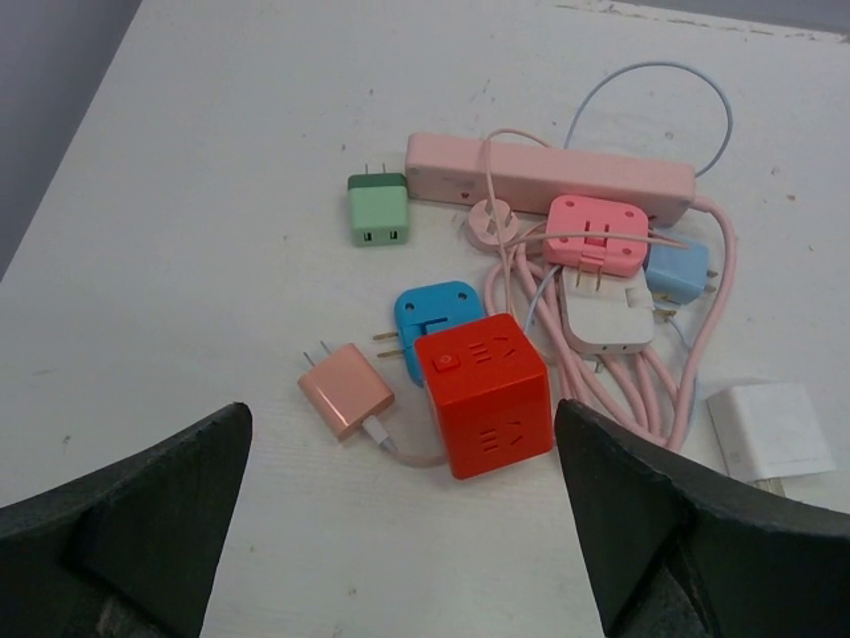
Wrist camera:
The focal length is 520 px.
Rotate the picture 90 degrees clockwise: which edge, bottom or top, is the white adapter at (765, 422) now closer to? bottom
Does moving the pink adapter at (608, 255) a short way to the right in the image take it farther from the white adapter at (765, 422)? no
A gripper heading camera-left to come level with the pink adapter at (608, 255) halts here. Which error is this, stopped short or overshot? overshot
